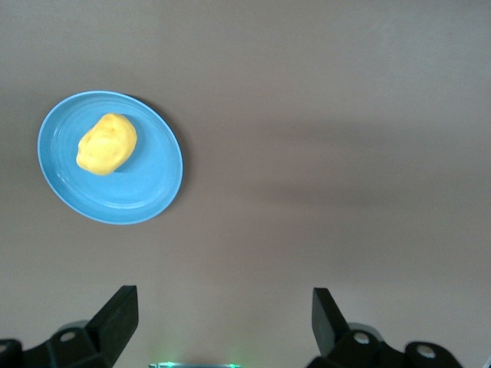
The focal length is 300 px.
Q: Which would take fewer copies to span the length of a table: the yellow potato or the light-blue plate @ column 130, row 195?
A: The light-blue plate
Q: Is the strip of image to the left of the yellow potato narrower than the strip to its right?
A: Yes
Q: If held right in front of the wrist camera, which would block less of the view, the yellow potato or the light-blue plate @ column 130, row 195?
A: The yellow potato
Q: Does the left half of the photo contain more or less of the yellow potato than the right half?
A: More
